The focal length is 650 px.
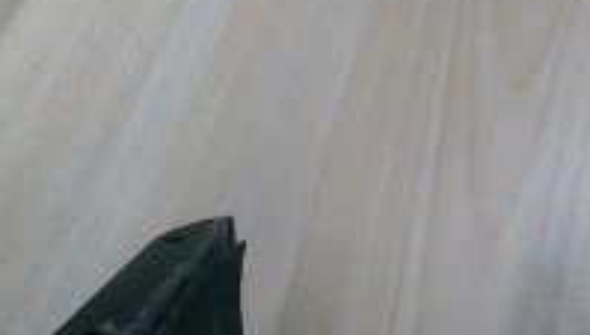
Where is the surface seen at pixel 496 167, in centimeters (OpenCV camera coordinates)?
(4.4, 0.0, 13.5)

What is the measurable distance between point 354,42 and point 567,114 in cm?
5.2

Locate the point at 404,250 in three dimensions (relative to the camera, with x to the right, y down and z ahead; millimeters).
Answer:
(22, 17, 127)

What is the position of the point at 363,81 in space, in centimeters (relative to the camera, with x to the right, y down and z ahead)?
(1.6, -1.9, 14.7)

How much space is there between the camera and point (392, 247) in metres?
0.13

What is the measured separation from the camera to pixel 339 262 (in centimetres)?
12.7

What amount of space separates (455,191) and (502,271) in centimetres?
2.0

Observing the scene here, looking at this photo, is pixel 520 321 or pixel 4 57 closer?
pixel 520 321

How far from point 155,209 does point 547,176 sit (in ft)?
0.27

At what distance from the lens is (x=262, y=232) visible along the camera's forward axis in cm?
13.1

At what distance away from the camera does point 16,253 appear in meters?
0.13

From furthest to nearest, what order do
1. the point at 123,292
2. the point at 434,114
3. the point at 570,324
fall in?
the point at 434,114, the point at 570,324, the point at 123,292

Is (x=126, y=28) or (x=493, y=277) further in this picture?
(x=126, y=28)

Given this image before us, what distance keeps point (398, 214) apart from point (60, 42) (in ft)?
0.27

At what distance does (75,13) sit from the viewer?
156 millimetres

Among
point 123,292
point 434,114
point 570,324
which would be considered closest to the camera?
point 123,292

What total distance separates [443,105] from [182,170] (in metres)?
0.06

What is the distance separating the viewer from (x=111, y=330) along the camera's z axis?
0.225 ft

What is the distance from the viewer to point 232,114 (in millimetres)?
143

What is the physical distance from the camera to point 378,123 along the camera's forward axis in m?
0.14

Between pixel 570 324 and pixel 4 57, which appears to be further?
pixel 4 57

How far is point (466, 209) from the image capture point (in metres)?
0.13
